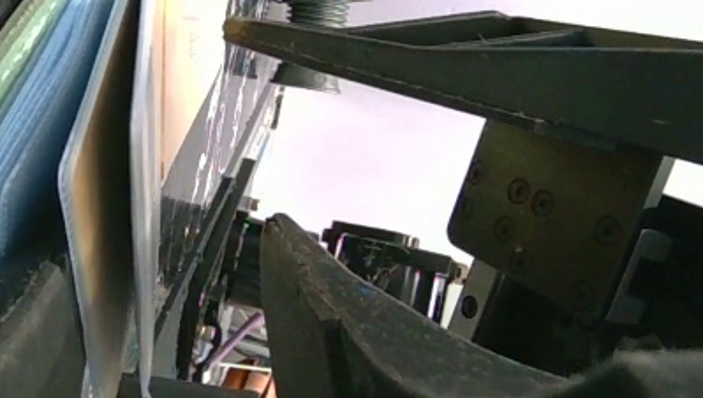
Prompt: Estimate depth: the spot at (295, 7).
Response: Around 22.1 in.

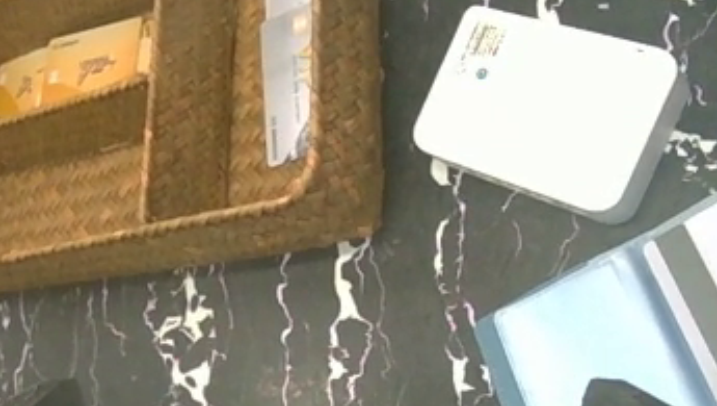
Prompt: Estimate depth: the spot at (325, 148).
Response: Around 15.6 in.

